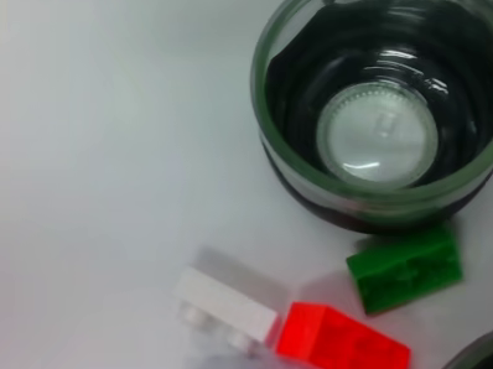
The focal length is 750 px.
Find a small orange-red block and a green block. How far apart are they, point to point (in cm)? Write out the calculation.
Small orange-red block: at (320, 336), depth ≈ 20.6 cm
Green block: at (398, 273), depth ≈ 22.0 cm
Offset across the image ≈ 2.8 cm
Depth offset = 22.0 − 20.6 = 1.4 cm
Distance = √(offset across the image² + depth offset²) = √(2.8² + 1.4²) = 3.1 cm
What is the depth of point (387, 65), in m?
0.253
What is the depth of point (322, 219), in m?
0.228
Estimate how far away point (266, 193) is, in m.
0.246
